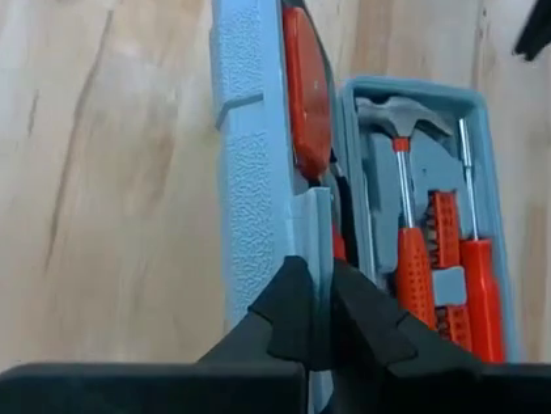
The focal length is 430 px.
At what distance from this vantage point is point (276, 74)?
0.366 feet

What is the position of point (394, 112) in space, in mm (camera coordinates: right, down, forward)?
(73, -58, 257)

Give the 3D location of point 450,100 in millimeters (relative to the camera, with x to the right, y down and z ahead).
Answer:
(114, -70, 275)

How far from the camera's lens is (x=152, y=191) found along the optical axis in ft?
0.705

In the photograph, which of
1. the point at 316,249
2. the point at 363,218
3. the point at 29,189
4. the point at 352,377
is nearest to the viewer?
the point at 352,377

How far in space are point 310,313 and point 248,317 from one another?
1.2 cm

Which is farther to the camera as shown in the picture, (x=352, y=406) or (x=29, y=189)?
(x=29, y=189)

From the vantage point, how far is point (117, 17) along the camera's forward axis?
21.6cm

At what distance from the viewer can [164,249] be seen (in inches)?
8.43

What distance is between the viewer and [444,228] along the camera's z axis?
0.265 meters

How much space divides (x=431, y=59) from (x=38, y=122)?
0.262 meters

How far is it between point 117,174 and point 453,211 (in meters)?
0.202

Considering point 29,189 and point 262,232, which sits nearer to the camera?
point 262,232

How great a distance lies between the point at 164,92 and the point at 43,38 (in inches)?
2.37

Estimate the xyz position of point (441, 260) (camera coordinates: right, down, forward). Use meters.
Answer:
(0.102, 0.033, 0.261)

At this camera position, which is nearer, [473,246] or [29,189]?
[29,189]

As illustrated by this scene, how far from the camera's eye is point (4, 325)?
0.596 feet

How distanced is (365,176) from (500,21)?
215 millimetres

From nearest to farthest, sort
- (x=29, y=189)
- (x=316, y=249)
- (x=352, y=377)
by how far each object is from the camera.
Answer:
(x=352, y=377) → (x=316, y=249) → (x=29, y=189)

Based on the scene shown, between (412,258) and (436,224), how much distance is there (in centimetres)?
3.1

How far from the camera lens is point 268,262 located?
0.332 ft

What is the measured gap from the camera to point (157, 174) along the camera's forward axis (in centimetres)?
21.7

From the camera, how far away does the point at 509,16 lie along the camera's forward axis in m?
0.357
